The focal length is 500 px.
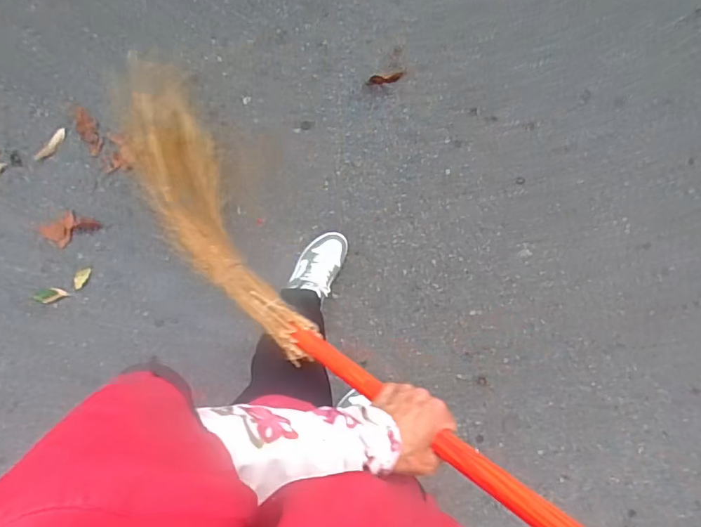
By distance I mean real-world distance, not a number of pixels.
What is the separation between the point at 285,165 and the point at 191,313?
415 millimetres

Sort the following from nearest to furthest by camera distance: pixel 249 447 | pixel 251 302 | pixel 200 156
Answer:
1. pixel 249 447
2. pixel 251 302
3. pixel 200 156

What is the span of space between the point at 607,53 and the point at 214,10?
0.94 metres

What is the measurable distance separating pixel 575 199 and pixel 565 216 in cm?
4.4

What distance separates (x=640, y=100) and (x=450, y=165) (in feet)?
1.57

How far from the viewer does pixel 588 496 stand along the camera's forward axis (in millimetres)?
1163

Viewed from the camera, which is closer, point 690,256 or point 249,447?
point 249,447

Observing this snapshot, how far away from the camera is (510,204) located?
118.5 centimetres

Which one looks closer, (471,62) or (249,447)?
(249,447)

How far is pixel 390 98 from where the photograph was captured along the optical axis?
1.19 metres

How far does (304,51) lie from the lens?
3.926ft

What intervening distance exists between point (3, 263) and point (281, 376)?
0.82 m

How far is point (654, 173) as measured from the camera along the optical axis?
1.20 meters

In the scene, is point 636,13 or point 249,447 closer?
point 249,447

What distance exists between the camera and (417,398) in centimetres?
51.3

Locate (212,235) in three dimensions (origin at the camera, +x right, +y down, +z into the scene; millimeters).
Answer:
(-255, -52, 919)

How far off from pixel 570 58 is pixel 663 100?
0.24m

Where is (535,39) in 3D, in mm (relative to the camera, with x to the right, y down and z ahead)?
(436, -528, 1196)

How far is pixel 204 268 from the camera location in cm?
88.1

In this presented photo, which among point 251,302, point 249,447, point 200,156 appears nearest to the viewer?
point 249,447

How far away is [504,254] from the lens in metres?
1.19

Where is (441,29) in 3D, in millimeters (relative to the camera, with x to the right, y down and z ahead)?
(214, -552, 1196)

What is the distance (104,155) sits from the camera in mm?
1184
